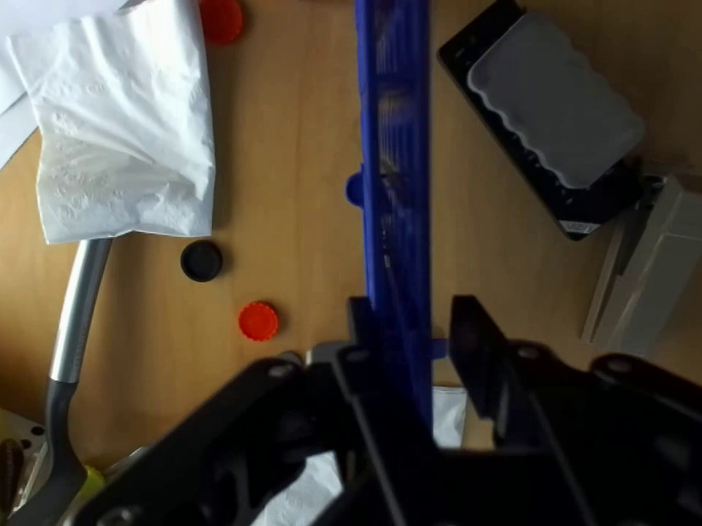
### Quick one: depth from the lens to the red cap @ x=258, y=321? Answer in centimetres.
That's 40.3 cm.

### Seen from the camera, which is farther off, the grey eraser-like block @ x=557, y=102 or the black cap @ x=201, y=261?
The black cap sits farther back.

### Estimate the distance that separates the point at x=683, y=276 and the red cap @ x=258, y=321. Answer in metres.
Roughly 0.286 m.

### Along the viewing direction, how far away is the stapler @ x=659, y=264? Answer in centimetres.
Somewhere near 34.9 cm.

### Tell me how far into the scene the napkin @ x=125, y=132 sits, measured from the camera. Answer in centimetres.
About 36.6 cm.

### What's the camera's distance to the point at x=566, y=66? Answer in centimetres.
32.7 cm or so.

